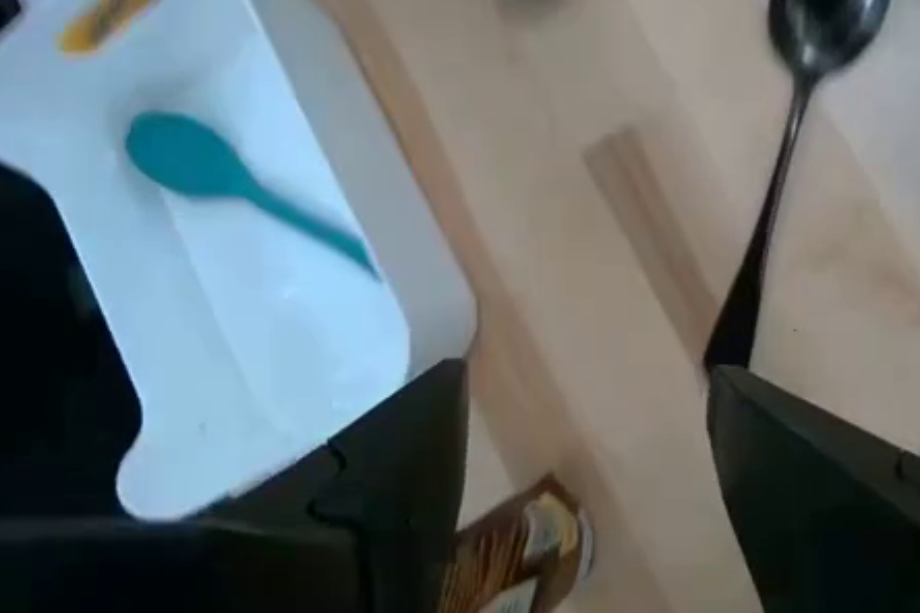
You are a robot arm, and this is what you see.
fingertips to the black spoon at pixel (798, 90) under 3.9 inches?
Answer: no
How much distance separates the camera from the orange packet at pixel (512, 562) in inches? Just the number.
Answer: 8.8
how do i move the hand so it points straight at the orange packet at pixel (512, 562), left/right and up/down
I need it in inches. Just the number. Positive means right and down.
Answer: -0.6, 4.4
